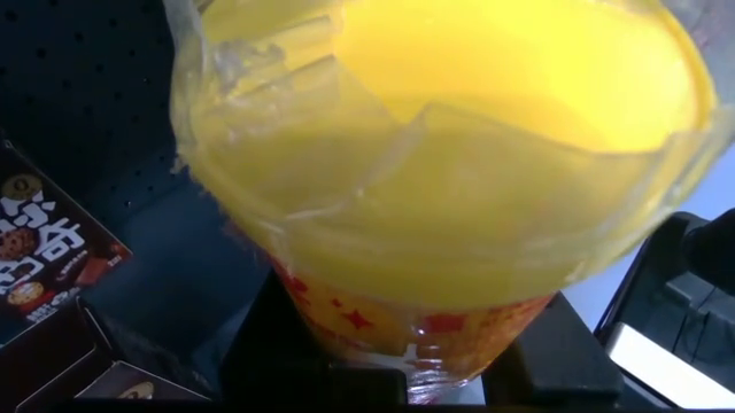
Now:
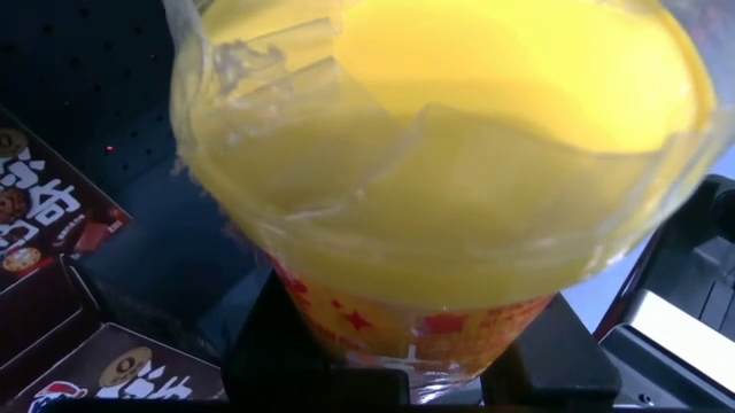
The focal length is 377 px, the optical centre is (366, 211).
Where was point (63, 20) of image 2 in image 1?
[81, 74]
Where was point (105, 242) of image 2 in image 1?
[104, 276]
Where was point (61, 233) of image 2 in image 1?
[64, 268]
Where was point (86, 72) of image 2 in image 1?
[97, 119]
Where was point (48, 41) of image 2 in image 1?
[66, 93]
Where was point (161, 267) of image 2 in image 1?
[158, 301]
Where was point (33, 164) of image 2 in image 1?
[45, 205]
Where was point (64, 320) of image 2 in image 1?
[79, 358]
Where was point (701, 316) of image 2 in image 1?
[674, 348]
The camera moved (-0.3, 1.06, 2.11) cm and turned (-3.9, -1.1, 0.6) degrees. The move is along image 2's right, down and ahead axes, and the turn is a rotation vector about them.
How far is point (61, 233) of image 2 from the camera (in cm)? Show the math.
Match in image 1: (64, 268)
Lens distortion: small
Corrected for the turn = (64, 268) rotated by (3.9, 1.1, -0.6) degrees = (79, 244)
Disparity in x = 79 - 61 = 18 px
Pixels from centre = 79 - 366 = -287 px
Depth = (focal length * move right - pixels from centre * move ahead) / disparity = (377 * (-0.3) - (-287) * 2.11) / 18 = (-113.1 - (-605.57)) / 18 = 492.47 / 18 = 27.4 cm
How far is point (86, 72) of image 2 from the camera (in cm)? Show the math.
Match in image 1: (97, 119)
Lens distortion: small
Corrected for the turn = (97, 119) rotated by (3.9, 1.1, -0.6) degrees = (102, 96)
Disparity in y = 96 - 72 = 24 px
Pixels from centre = 96 - 211 = -115 px
Depth = (focal length * move down - pixels from centre * move ahead) / disparity = (377 * 1.06 - (-115) * 2.11) / 24 = (399.62 - (-242.65)) / 24 = 642.27 / 24 = 26.8 cm
